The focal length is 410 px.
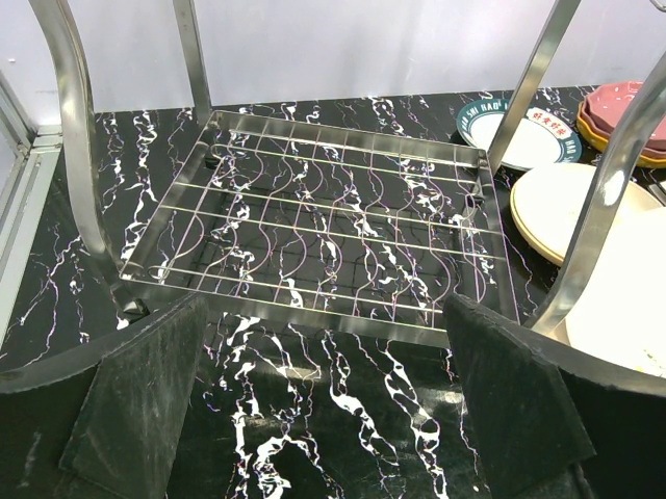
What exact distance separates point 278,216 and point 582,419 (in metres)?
0.478

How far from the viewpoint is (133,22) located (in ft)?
1.834

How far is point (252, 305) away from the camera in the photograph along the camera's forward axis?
0.368 m

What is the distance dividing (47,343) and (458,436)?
1.330 feet

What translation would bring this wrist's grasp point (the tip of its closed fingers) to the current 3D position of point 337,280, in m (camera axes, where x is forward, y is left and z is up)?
(0.321, -0.005, -0.012)

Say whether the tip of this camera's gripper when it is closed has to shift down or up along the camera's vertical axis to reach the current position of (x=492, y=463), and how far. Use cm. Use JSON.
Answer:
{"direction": "down", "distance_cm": 3.7}

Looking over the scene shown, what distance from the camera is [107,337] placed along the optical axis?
99 millimetres

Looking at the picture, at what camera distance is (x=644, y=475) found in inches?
2.37

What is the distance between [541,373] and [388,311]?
367mm

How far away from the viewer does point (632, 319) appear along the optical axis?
1.442ft

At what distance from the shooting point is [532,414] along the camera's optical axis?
0.087 meters

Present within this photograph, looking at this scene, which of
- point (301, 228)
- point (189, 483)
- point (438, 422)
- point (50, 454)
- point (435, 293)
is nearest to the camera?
point (50, 454)

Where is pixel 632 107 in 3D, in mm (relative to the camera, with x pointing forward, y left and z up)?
(252, -187, 92)

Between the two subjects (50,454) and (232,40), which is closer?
(50,454)

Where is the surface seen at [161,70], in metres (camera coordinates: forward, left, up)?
(0.618, 0.266, 0.282)

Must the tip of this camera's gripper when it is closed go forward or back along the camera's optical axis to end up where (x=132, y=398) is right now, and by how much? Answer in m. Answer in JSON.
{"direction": "back", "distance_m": 0.059}

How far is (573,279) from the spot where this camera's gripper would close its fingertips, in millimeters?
238

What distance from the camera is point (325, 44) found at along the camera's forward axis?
0.647 metres

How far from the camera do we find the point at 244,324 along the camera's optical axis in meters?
0.424

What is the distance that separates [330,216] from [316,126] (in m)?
0.132

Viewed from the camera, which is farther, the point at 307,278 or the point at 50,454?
the point at 307,278

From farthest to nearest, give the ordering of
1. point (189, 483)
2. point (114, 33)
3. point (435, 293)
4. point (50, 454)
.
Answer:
point (114, 33), point (435, 293), point (189, 483), point (50, 454)

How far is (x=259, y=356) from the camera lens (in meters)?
0.404

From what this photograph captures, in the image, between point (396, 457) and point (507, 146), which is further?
point (507, 146)

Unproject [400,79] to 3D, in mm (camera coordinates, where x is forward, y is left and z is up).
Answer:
(728, -118, 314)

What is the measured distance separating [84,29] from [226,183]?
28.8 cm

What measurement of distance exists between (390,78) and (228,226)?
421 mm
